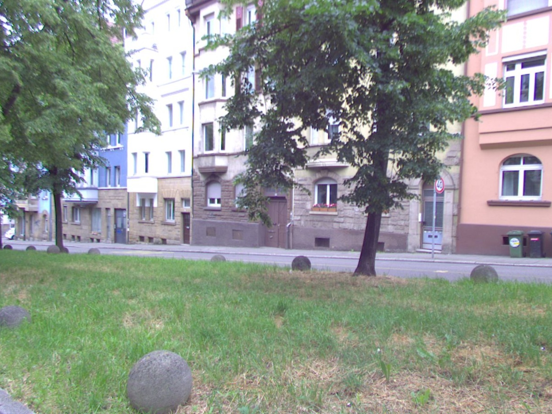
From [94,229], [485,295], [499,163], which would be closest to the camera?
[485,295]

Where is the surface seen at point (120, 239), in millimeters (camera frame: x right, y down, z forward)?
(-12491, 2549, 37468)

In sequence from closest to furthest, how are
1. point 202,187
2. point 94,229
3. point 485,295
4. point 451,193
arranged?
point 485,295 → point 451,193 → point 202,187 → point 94,229

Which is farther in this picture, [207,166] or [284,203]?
[207,166]

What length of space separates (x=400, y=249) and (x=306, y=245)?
5.38 m

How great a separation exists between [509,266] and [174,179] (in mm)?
23224

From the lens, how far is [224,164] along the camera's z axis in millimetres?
27874

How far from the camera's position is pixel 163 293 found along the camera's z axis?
7984 millimetres

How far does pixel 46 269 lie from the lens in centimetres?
1303

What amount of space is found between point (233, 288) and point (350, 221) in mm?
13894

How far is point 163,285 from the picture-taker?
8758mm

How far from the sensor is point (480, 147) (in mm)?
17135

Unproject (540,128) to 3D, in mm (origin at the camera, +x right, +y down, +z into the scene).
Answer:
(9150, -2642, 15605)

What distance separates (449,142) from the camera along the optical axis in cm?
724

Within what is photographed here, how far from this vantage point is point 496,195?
1684cm

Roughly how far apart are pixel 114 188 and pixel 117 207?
1502mm

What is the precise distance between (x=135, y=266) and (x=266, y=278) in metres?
5.30

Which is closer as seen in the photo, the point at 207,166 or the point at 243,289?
the point at 243,289

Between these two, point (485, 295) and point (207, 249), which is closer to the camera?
point (485, 295)

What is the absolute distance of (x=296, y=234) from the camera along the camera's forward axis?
78.0ft

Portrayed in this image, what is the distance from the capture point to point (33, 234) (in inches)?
2003

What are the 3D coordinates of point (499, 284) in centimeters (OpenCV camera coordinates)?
(369, 125, 740)

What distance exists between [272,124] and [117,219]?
1264 inches
